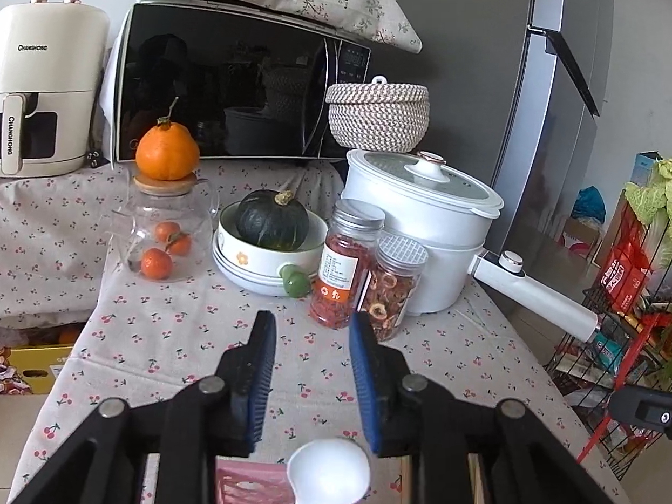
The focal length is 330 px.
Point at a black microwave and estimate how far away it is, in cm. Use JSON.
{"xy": [246, 75], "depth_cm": 47.9}
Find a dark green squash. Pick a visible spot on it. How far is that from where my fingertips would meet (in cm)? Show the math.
Where the fingertips would meet: pixel (311, 324), depth: about 13.1 cm
Dark green squash: pixel (271, 218), depth: about 40.6 cm
Ahead = object depth - fingertip depth = 40.6 - 13.1 = 27.5 cm
Right of the fingertips: about -5.0 cm
Down from the fingertips: about -5.9 cm
Straight-line distance = sqrt(ahead^2 + right^2 + down^2) = sqrt(27.5^2 + (-5.0)^2 + (-5.9)^2) = 28.6 cm
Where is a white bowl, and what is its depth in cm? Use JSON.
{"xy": [265, 262], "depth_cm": 38.1}
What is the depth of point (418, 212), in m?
0.36
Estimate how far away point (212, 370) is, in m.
0.30
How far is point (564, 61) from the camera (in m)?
0.46
